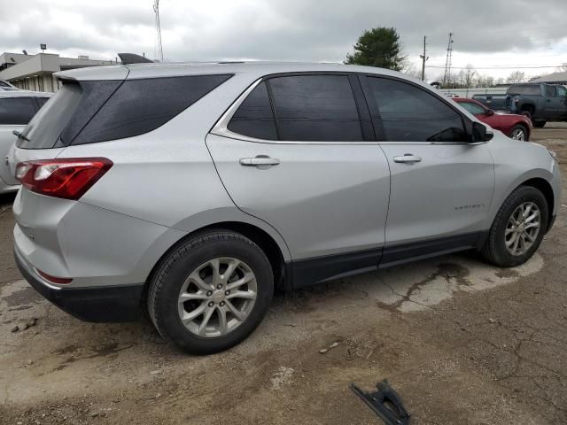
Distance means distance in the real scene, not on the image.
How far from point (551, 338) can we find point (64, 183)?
122 inches

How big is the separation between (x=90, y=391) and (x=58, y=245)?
826 millimetres

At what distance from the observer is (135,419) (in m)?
2.33

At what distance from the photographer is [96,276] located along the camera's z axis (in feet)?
8.08

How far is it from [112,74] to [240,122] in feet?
2.51

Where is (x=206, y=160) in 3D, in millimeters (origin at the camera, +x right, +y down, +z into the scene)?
(-428, -289, 2605)

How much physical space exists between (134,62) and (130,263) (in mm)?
1414

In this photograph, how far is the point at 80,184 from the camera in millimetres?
2350

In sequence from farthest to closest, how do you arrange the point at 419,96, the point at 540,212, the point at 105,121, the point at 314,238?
1. the point at 540,212
2. the point at 419,96
3. the point at 314,238
4. the point at 105,121

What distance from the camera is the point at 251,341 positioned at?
3043 mm

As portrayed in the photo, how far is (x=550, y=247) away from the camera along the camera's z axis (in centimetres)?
484

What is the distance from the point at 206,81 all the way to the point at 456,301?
2.47m

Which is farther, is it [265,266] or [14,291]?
[14,291]

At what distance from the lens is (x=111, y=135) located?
2.48 meters

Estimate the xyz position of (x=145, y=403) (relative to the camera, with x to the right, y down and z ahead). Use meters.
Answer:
(-0.72, 1.00, 2.45)

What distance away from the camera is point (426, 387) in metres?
2.57

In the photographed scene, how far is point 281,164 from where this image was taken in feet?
9.21

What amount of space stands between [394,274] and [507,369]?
1.50 metres

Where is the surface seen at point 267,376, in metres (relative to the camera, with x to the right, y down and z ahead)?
(-0.09, 0.94, 2.67)

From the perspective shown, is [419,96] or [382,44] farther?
[382,44]

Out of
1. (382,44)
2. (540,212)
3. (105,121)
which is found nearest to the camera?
(105,121)

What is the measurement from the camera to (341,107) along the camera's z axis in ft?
10.4

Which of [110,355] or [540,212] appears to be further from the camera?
[540,212]
